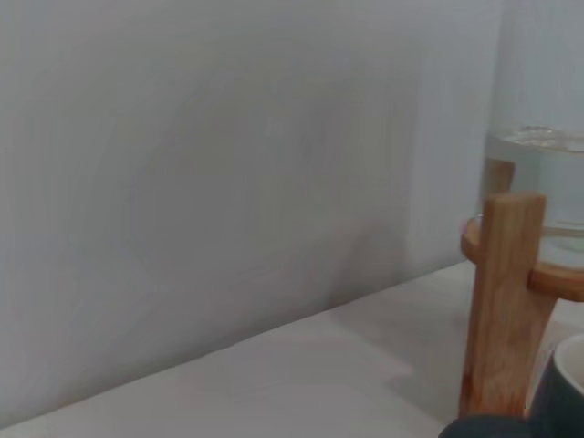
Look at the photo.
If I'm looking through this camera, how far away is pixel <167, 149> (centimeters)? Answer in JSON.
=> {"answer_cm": 35.7}
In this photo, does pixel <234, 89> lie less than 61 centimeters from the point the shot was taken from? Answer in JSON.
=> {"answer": true}
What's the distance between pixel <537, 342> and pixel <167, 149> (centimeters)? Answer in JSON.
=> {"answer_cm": 25.2}
